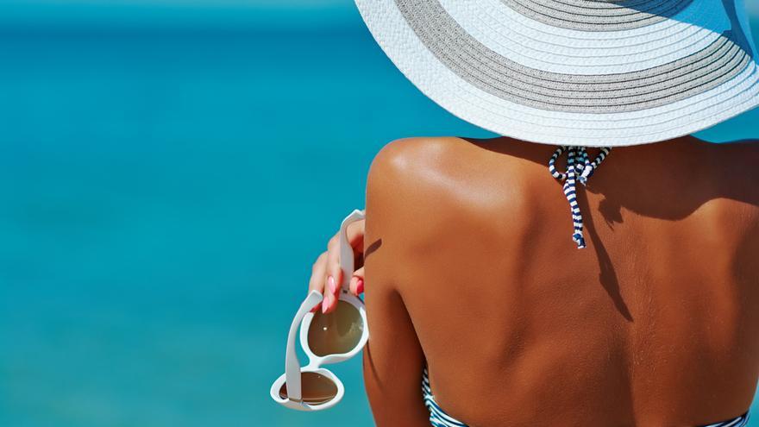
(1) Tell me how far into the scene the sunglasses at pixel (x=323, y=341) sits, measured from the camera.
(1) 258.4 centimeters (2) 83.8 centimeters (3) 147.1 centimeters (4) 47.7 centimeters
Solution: (3)
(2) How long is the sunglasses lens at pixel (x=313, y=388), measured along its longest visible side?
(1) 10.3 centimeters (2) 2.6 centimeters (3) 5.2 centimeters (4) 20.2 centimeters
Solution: (3)
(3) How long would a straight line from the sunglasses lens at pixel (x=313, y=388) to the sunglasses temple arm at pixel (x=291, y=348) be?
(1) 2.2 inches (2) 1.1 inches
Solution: (1)
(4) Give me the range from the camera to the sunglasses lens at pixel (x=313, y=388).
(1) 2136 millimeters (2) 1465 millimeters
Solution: (2)
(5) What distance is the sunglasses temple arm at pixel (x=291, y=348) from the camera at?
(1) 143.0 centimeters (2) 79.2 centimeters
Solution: (1)
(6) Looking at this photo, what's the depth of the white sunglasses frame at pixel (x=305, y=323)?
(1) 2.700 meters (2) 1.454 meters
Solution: (2)
